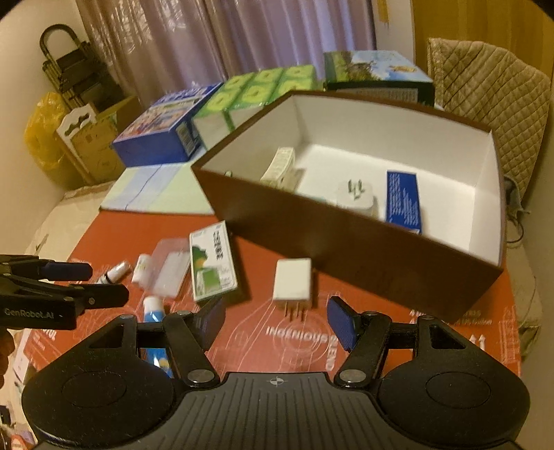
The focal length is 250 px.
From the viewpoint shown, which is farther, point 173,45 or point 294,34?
point 173,45

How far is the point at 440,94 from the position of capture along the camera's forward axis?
0.47 metres

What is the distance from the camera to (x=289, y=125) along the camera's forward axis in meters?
0.43

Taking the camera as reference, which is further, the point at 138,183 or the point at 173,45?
the point at 173,45

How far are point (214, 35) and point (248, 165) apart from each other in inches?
52.60

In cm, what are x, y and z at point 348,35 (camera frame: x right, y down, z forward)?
(39.7, -111.6, 104.6)

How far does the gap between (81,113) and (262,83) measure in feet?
4.54

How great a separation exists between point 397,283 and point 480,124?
25.9 cm

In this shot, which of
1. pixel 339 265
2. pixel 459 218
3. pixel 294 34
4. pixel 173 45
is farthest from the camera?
pixel 173 45

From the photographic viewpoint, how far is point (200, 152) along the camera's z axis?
1.813 ft

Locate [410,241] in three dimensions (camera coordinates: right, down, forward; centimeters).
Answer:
(10.1, 0.2, 17.8)

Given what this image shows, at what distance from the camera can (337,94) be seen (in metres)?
0.36

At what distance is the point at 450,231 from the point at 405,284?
143mm

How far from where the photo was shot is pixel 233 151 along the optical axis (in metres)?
0.34

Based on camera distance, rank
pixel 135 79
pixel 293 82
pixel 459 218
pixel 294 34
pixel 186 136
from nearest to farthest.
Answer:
pixel 459 218 < pixel 293 82 < pixel 186 136 < pixel 294 34 < pixel 135 79

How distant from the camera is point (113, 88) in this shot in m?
1.47

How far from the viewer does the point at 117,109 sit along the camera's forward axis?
95.9 centimetres

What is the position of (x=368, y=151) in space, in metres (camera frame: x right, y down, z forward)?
(0.159, -0.152, 0.410)

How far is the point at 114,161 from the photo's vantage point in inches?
44.35

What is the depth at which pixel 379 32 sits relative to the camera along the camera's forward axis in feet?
2.72

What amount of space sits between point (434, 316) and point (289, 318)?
6.31 inches

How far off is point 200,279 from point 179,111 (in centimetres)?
45.0
